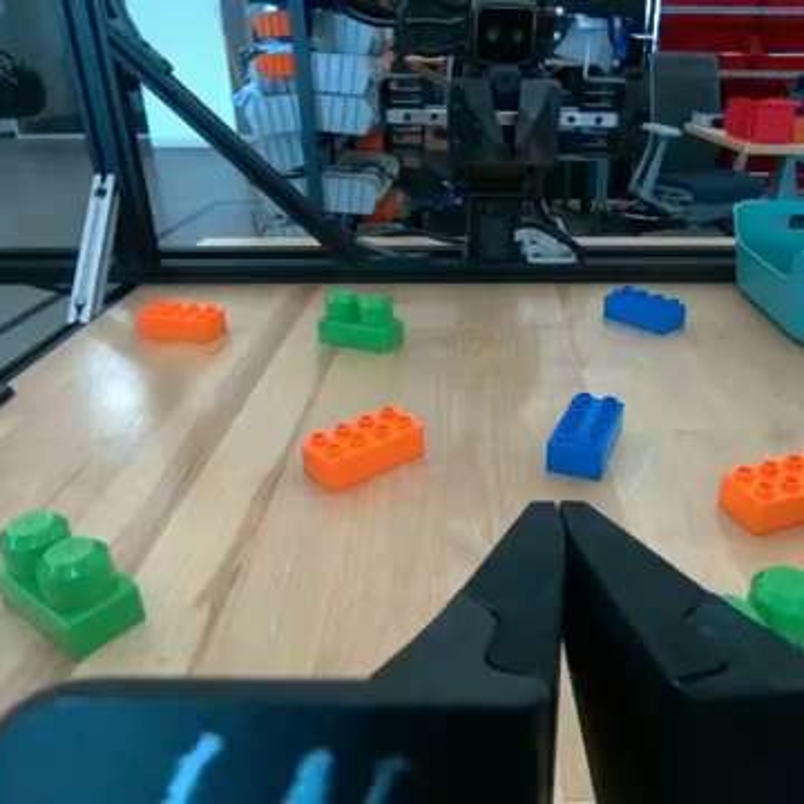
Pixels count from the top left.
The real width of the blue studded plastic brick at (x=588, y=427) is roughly 3.1 cm.
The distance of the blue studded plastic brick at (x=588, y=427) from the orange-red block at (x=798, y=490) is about 11.5 cm.
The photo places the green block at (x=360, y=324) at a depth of 55.7 cm.
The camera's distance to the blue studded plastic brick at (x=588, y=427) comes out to 41.3 cm.
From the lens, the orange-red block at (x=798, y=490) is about 35.9 cm away.
